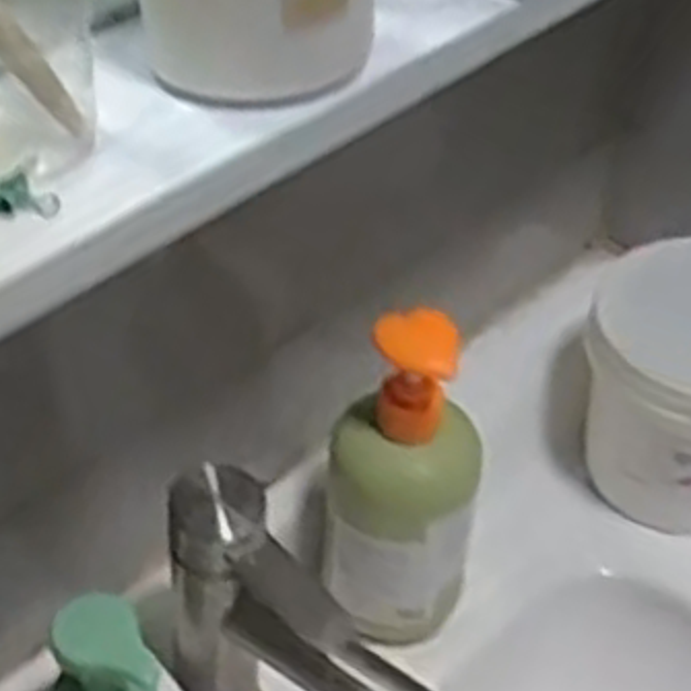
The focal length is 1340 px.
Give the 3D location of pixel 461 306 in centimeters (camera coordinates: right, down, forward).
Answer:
(7.7, -2.6, 90.8)

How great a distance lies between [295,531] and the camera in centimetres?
71.4

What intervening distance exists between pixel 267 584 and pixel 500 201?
1.383ft

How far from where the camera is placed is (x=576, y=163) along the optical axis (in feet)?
2.865

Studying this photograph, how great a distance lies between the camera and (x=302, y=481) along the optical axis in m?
0.712

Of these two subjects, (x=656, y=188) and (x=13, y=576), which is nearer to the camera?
(x=13, y=576)

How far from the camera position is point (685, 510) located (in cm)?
76.6

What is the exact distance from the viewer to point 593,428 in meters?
0.764

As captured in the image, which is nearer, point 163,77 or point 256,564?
point 163,77

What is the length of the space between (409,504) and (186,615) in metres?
0.117

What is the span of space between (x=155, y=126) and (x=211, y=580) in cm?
21.2

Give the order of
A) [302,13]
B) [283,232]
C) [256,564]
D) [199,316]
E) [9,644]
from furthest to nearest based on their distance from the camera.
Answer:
[283,232] > [199,316] > [9,644] > [256,564] > [302,13]

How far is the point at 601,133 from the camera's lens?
2.821 ft

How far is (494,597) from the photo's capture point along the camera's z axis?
73.9 centimetres

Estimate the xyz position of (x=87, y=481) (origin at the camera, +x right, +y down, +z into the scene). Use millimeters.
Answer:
(-133, 70, 681)

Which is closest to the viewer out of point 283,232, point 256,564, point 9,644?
point 256,564

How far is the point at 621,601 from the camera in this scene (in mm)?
746

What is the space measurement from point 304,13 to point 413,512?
0.288m

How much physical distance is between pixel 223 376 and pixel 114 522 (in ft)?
0.330

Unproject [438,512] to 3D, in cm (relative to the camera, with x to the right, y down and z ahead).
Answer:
(4.3, 7.9, 63.5)

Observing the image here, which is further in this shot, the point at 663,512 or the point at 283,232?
the point at 283,232

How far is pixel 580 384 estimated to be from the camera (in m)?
0.788

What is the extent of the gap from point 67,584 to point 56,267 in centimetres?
31.8
